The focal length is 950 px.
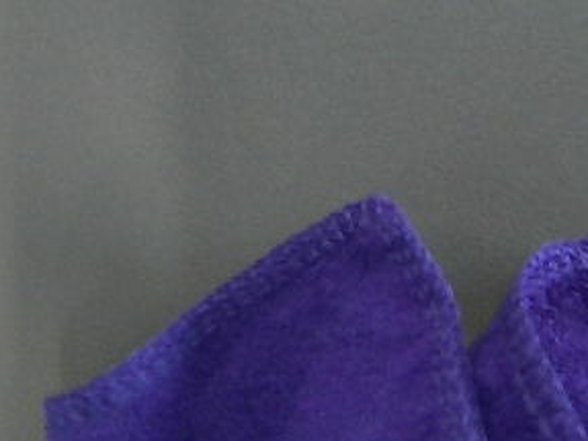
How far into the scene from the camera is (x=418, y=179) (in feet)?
0.566

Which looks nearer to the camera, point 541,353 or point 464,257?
point 541,353

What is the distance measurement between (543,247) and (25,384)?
0.100 meters

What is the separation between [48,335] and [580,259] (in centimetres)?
9.9

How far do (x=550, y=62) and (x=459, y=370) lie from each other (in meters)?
0.059

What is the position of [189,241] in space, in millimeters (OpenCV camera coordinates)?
(-19, 4, 180)

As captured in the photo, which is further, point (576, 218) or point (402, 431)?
point (576, 218)

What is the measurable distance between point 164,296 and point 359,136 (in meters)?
0.047

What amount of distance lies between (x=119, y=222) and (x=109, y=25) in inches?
1.44

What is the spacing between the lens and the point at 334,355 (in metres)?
0.162

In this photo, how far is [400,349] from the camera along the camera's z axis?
15.5 cm

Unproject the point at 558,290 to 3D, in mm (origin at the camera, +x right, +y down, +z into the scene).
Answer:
(46, 12, 161)

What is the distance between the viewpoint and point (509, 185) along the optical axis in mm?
170

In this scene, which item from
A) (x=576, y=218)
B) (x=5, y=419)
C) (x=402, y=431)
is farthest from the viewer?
(x=5, y=419)

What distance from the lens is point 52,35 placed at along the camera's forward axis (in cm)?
18.1

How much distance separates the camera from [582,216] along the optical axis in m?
0.168

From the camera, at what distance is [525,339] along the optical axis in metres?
0.150

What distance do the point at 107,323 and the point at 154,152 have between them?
0.108 ft

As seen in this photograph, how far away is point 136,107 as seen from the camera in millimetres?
180

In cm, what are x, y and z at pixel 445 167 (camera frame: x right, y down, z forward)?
(2.8, -1.0, 17.2)

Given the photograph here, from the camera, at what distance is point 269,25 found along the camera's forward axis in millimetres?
175

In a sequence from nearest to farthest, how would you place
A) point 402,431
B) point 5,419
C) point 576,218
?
point 402,431 → point 576,218 → point 5,419

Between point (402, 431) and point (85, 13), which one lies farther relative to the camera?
point (85, 13)
